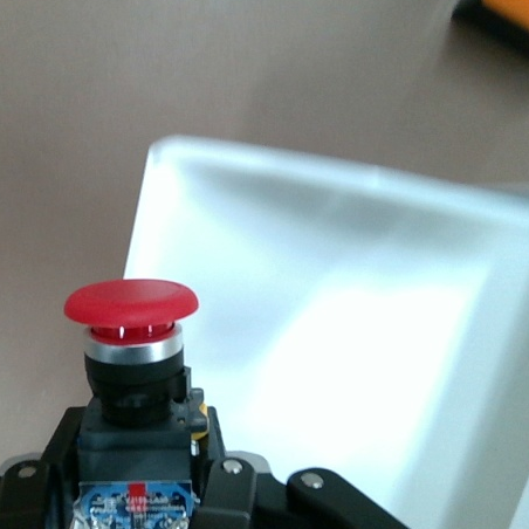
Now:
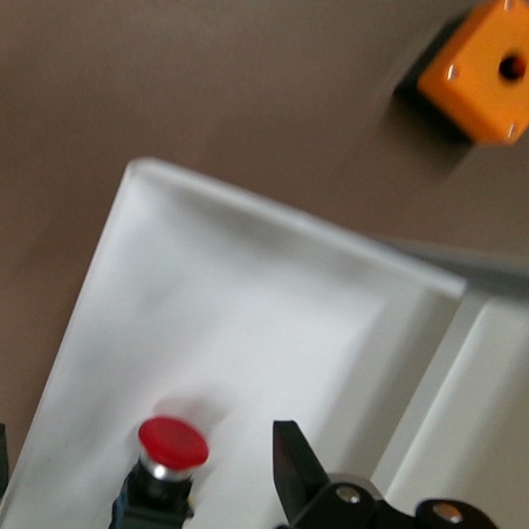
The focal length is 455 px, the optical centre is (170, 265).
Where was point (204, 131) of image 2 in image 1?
[234, 105]
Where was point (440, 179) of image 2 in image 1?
[525, 108]
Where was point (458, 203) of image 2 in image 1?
out of view
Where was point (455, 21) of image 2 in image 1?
out of view
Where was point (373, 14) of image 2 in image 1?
out of view
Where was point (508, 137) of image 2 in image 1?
out of view
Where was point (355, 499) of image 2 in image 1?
on the gripper
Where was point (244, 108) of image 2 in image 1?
[275, 70]
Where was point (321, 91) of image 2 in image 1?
[362, 33]
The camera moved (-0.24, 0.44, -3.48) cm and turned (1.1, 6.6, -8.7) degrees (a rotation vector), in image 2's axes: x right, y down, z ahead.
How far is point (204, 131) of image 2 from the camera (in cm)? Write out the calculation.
Match in image 1: (234, 105)
Lens distortion: small
Without the rotation = (234, 105) rotated by (-1.1, -6.6, 8.7) degrees = (203, 124)
Disparity in y = 124 − 131 = -7 px, too small to triangulate
Depth by eye ≈ 37.4 cm
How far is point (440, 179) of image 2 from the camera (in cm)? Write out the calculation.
Match in image 1: (525, 108)
Lens distortion: small
Without the rotation = (525, 108) rotated by (-1.1, -6.6, 8.7) degrees = (463, 177)
Disparity in x = 463 − 440 = 23 px
Pixels from centre = 463 − 170 = 293 px
Depth = (focal length × move right − pixels from centre × move ahead) / disparity = (455 × (-0.24) − 293 × (-3.48)) / 23 = (-109.2 − (-1019.64)) / 23 = 910.44 / 23 = 39.6 cm
